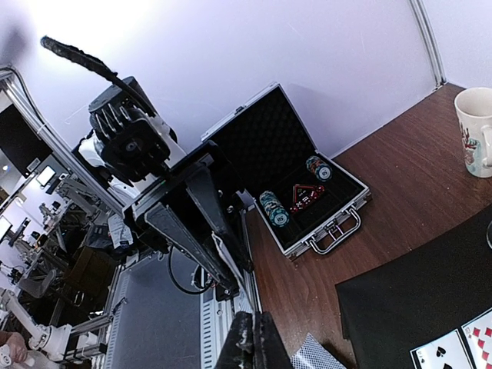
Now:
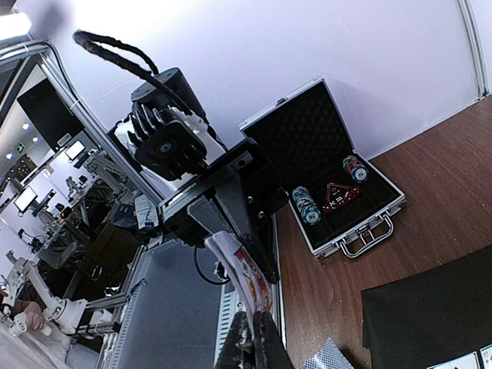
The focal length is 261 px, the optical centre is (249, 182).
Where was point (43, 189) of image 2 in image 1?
[17, 218]
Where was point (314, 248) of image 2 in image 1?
[284, 249]
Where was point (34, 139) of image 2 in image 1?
[5, 167]
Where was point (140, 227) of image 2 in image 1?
[115, 246]
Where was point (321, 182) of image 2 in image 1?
[287, 185]
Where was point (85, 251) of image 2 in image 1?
[65, 278]
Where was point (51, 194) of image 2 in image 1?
[26, 222]
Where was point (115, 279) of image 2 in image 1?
[98, 303]
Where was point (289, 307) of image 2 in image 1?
[267, 309]
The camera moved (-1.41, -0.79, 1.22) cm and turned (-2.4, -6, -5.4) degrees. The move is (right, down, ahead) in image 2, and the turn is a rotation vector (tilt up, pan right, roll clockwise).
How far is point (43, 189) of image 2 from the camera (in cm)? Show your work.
Match in image 1: (17, 218)
Lens distortion: too large to triangulate
Estimated depth ≈ 272.5 cm
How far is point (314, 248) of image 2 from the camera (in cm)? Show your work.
Match in image 1: (284, 249)
Lens distortion: small
With the camera's turn undone = (284, 249) rotated by (2.4, 6, 5.4) degrees = (306, 243)
Parallax in x = 306 − 314 = -8 px, too small to triangulate
Estimated depth ≈ 46.3 cm
